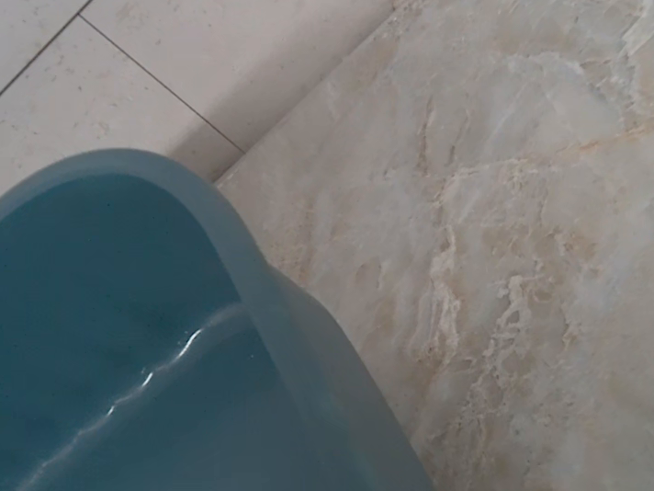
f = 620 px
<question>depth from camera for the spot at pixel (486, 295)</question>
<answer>193 mm</answer>
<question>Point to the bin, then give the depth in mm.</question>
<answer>(15, 399), 205 mm</answer>
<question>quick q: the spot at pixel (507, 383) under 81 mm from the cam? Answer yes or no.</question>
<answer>no</answer>
